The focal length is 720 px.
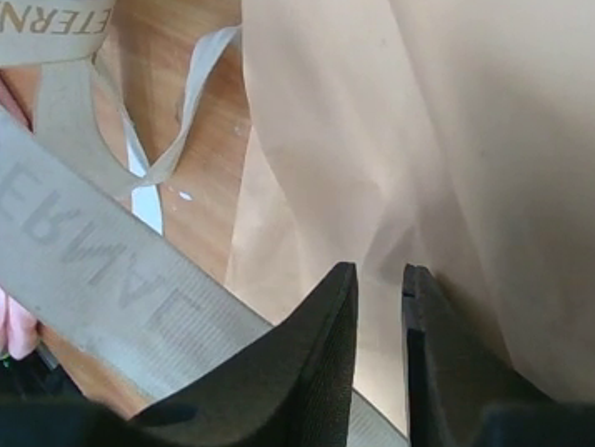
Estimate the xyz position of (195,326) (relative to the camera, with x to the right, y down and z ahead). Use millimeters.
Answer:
(-18, 19, 140)

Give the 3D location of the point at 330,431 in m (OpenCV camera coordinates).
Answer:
(0.005, 0.029, 0.102)

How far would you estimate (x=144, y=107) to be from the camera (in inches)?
11.03

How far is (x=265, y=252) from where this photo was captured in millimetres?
208

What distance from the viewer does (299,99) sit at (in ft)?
0.574

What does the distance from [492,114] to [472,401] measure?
6.1cm

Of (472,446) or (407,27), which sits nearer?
(472,446)

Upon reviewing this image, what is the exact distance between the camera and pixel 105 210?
14.0 centimetres

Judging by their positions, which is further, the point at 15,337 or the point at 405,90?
the point at 15,337

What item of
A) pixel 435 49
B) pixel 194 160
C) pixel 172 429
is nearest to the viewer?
pixel 172 429

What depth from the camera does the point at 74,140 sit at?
0.227 meters

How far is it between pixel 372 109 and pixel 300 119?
0.027 meters

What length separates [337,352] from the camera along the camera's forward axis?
109 millimetres

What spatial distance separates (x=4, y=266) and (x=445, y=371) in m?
0.092

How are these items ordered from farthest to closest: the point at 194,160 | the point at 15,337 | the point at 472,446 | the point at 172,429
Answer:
1. the point at 15,337
2. the point at 194,160
3. the point at 172,429
4. the point at 472,446

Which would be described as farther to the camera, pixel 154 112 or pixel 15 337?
pixel 15 337

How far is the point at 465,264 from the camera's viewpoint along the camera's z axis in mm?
140

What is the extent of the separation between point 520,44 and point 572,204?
0.027m

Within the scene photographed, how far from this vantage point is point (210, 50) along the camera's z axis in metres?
0.219

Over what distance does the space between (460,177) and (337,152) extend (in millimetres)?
42

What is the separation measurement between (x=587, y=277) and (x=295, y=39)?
9.1 centimetres

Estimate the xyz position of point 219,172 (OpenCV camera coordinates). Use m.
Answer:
(-0.025, -0.017, 0.249)

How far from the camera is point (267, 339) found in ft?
0.336
